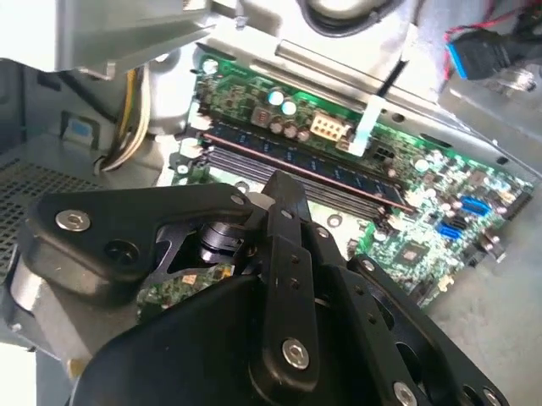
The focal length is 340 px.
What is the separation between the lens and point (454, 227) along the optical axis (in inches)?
9.68

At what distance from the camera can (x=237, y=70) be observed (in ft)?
0.659

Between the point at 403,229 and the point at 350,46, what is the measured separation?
0.457ft

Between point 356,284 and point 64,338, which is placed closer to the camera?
point 64,338

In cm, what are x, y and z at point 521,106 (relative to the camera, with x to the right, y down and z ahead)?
(11.2, -4.3, 14.8)

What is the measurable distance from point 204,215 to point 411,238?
0.211 metres

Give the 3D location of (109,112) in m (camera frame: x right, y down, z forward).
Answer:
(-0.109, -0.061, 0.225)

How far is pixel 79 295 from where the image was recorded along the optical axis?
0.065 meters

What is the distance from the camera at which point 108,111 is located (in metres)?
0.225

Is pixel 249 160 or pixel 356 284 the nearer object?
pixel 356 284

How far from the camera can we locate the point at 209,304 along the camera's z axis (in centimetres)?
7.4

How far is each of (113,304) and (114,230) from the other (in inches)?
0.63

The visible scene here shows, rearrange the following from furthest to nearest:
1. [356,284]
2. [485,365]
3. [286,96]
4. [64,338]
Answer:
[485,365]
[286,96]
[356,284]
[64,338]

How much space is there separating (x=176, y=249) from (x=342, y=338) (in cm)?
5.2

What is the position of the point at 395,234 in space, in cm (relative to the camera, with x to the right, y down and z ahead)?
(8.9, 2.3, 23.8)

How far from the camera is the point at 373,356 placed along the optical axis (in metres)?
0.068

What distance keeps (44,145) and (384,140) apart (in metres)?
0.228

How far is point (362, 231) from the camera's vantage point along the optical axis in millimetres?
259

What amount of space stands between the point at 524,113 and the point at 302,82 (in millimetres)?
119

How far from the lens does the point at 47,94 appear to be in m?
0.221

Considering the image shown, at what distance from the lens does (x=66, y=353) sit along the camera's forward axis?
6.2cm

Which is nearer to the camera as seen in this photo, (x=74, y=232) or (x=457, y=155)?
(x=74, y=232)

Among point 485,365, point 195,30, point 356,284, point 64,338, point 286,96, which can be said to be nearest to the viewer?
point 64,338
